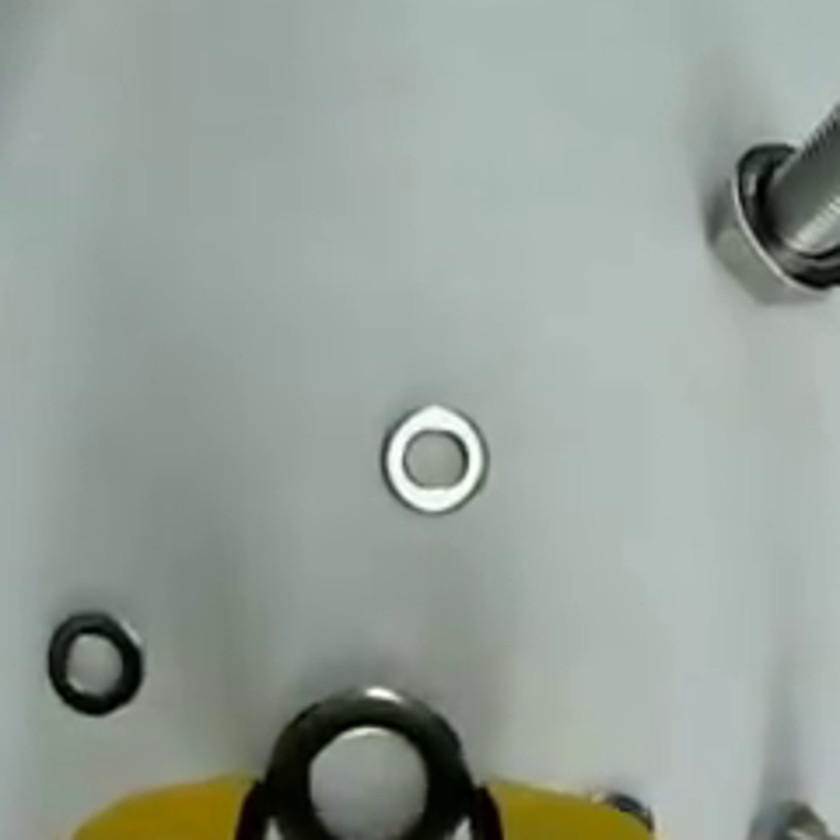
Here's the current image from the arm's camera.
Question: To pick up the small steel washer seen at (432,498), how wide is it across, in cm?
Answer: 1.8

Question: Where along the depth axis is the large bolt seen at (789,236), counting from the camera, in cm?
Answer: 12.3

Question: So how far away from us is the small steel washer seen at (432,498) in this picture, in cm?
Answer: 13.2

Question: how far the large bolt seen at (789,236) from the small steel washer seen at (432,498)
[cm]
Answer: 8.9

